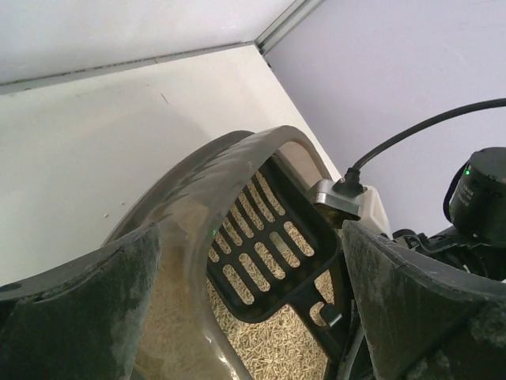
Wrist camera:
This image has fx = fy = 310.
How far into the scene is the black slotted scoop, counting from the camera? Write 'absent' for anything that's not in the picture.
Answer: 0.230 meters.
